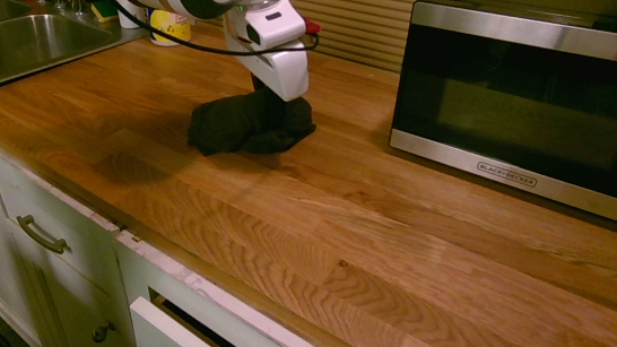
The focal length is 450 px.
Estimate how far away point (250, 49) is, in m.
0.644
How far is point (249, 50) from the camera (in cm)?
64.5
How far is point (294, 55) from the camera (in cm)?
56.3
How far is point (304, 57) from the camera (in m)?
0.569
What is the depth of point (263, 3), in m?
0.566
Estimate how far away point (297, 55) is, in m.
0.565
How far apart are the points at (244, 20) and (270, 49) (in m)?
0.050
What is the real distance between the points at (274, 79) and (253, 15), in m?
0.088
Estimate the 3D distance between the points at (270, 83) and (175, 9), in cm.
16.8
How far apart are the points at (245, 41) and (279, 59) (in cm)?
7.8
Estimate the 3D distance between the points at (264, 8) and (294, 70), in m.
0.088
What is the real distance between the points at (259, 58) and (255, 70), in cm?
3.2
